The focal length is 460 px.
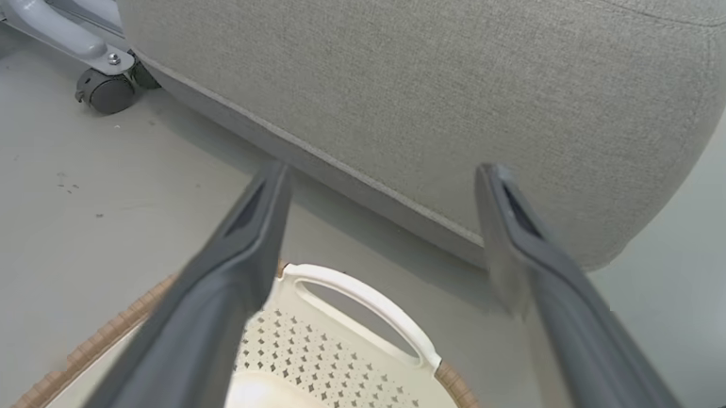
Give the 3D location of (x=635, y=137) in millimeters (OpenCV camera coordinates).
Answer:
(177, -43, 293)

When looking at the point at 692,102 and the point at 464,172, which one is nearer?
the point at 692,102

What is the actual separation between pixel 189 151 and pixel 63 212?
0.147m

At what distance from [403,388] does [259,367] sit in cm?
13.9

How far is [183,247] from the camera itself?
48.3 centimetres

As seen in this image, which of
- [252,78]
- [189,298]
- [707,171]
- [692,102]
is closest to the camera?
[189,298]

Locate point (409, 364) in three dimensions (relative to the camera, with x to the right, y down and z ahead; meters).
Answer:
(0.030, 0.101, 0.306)

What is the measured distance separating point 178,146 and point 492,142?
1.300 ft

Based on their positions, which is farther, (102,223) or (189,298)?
(102,223)

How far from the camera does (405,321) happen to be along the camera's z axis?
0.293m

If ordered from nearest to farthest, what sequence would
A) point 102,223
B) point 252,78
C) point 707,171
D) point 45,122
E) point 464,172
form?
point 464,172 → point 252,78 → point 102,223 → point 45,122 → point 707,171

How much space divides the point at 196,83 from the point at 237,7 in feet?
0.392

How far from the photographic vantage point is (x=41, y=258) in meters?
0.451

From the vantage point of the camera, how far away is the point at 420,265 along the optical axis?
1.690ft

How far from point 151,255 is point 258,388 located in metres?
0.173

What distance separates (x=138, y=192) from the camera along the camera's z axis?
1.690ft

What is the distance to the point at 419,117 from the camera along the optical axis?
1.130 feet

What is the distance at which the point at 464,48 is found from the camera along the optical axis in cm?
29.9

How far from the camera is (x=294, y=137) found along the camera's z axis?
1.425 ft

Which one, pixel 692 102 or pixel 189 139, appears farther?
pixel 189 139

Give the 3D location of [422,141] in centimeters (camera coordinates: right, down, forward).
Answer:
(4.7, -4.9, 35.7)

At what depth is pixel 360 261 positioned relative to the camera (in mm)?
507
